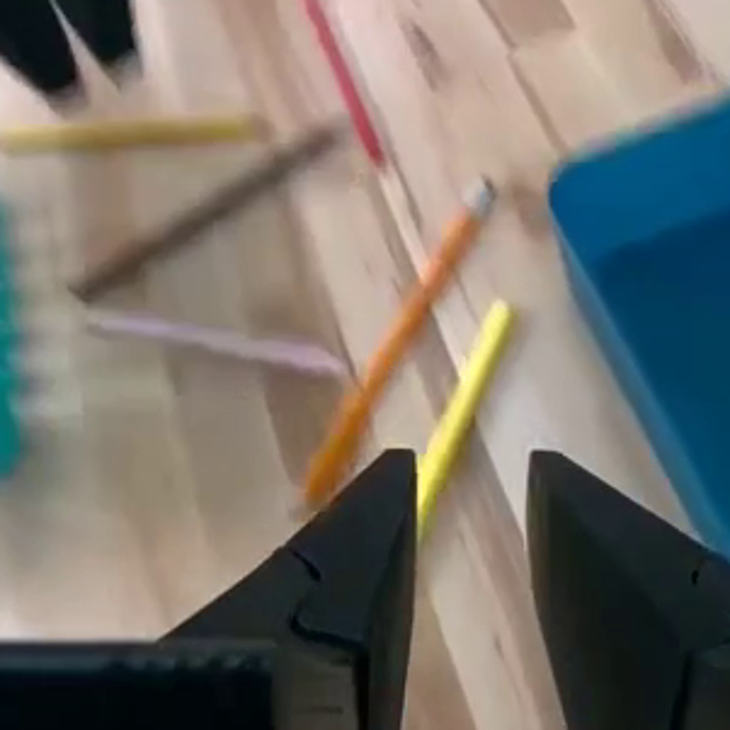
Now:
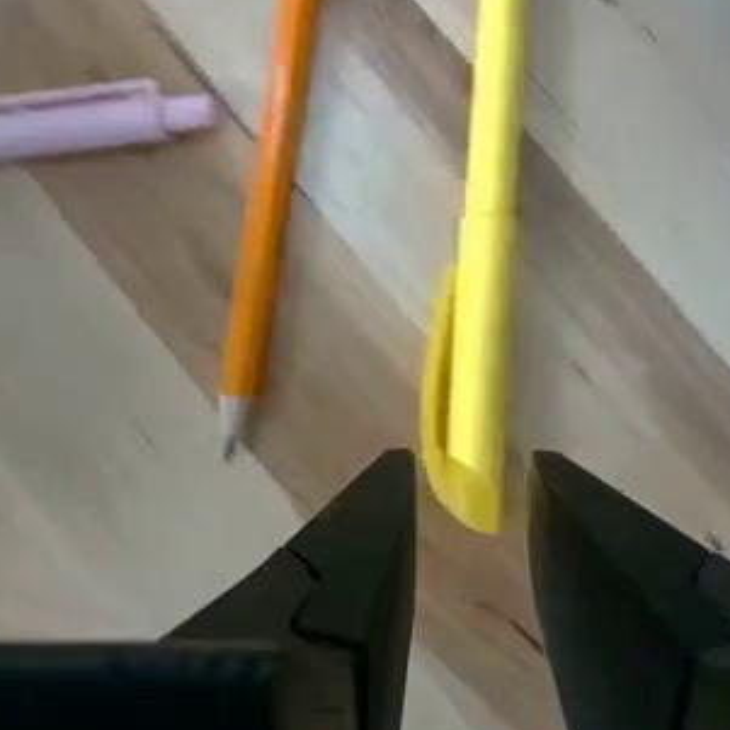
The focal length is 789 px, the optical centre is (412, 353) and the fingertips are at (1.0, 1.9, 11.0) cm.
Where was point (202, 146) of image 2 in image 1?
[334, 386]
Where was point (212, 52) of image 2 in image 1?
[355, 345]
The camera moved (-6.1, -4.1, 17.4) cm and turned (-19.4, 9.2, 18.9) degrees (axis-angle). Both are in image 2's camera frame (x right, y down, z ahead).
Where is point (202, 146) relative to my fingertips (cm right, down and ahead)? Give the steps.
Match in image 1: (334, 386)
Lens distortion: small
With the camera's turn undone = (334, 386) rotated by (19.4, -9.2, -18.9) degrees = (168, 161)
Shift in x = 168 - 202 = -34 px
Pixels from centre = 168 - 412 = -244 px
Depth = (focal length * move right - pixels from centre * move ahead) / shift = (789 * (-6.1) - (-244) * 17.4) / (-34) = (-4812.9 - (-4245.6)) / (-34) = -567.3 / (-34) = 16.7 cm
Right of the camera = (x - centre x) * depth / focal length = (202 - 412) * 16.7 / 789 = -4.4 cm
Down from the camera = (y - centre y) * depth / focal length = (146 - 353) * 16.7 / 789 = -4.4 cm
From the fingertips = (right, down, depth) - fingertips = (-4.4, -4.4, 16.7) - (1.0, 1.9, 11.0) = (-5.4, -6.3, 5.7) cm
Would the fingertips close on that exact spot? no
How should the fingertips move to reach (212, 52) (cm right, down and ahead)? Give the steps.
Match in image 1: (355, 345)
Lens distortion: small
With the camera's turn undone = (355, 345) rotated by (19.4, -9.2, -18.9) degrees = (173, 110)
Shift in y = 110 - 52 = 58 px
Pixels from centre = 110 - 353 = -243 px
Depth = (focal length * move down - pixels from centre * move ahead) / shift = (789 * (-4.1) - (-243) * 17.4) / 58 = (-3234.9 - (-4228.2)) / 58 = 993.3 / 58 = 17.1 cm
Right of the camera = (x - centre x) * depth / focal length = (212 - 412) * 17.1 / 789 = -4.3 cm
Down from the camera = (y - centre y) * depth / focal length = (52 - 353) * 17.1 / 789 = -6.5 cm
From the fingertips = (right, down, depth) - fingertips = (-4.3, -6.5, 17.1) - (1.0, 1.9, 11.0) = (-5.3, -8.4, 6.1) cm
Would the fingertips close on that exact spot? no
